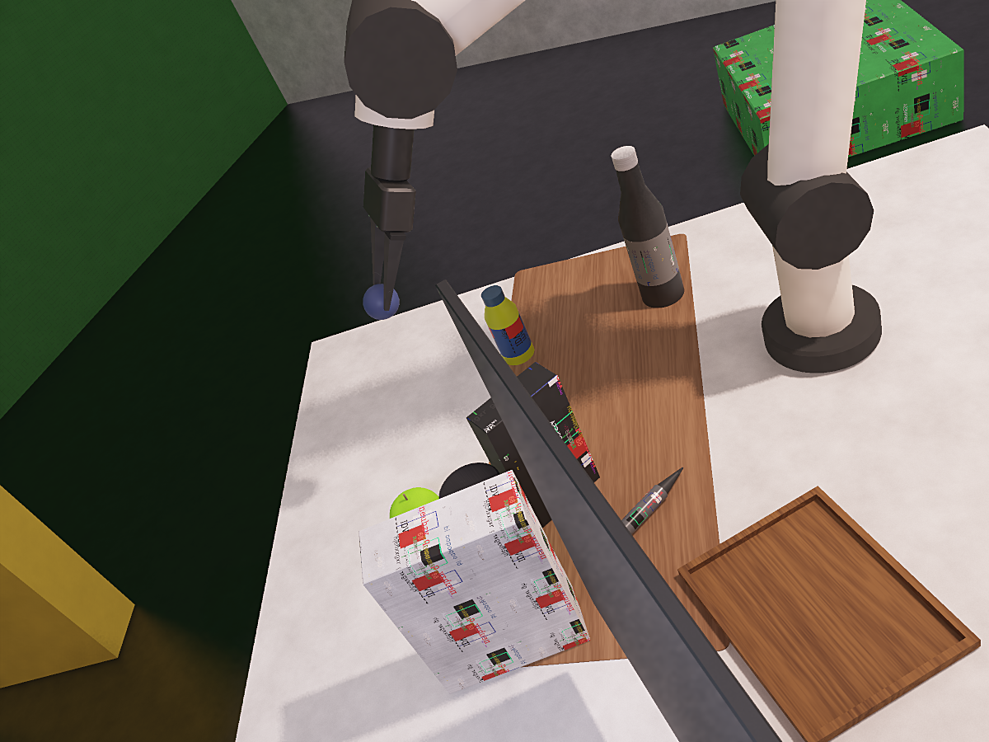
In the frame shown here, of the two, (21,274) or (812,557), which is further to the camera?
(21,274)

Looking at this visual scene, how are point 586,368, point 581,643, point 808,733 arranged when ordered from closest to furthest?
point 808,733 < point 581,643 < point 586,368

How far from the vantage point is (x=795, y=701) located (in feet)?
2.428

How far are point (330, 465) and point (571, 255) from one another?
1657mm

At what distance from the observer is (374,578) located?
73.8cm

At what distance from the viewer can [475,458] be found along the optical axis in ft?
3.606

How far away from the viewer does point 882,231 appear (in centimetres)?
114.3

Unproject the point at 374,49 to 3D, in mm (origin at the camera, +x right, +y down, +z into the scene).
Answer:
(-107, -288, 764)

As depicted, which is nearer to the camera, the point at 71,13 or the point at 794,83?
the point at 794,83

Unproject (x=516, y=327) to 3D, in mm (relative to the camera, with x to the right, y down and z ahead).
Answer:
(30, -59, 1167)

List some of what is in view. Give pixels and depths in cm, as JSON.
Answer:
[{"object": "bottle", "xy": [646, 234], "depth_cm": 110.5}, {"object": "box", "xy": [473, 583], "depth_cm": 76.5}]

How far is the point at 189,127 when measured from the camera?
407.8 cm

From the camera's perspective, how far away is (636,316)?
3.905 feet

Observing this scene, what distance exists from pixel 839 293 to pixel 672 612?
2.407 feet

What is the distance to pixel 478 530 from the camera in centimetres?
73.6

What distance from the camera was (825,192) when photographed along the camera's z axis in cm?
85.1

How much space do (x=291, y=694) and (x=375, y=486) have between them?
0.943 ft

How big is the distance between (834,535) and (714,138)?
2.314m
